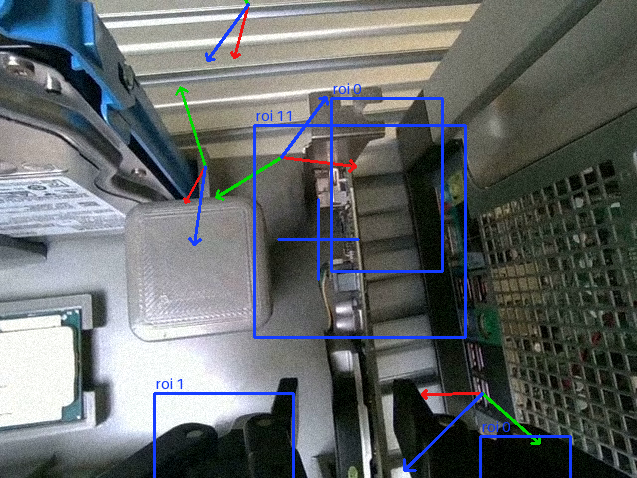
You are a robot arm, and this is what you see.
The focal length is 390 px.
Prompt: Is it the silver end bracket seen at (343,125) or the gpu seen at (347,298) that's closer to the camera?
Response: The silver end bracket.

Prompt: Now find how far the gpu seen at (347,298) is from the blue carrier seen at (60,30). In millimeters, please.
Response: Approx. 109 millimetres.

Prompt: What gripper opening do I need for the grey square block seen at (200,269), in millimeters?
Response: Approx. 29 millimetres.

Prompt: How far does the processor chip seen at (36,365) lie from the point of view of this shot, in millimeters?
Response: Approx. 186 millimetres.

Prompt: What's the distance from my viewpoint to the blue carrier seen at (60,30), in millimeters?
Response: Approx. 74 millimetres.

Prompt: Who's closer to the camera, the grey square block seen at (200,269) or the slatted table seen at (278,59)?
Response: The grey square block.

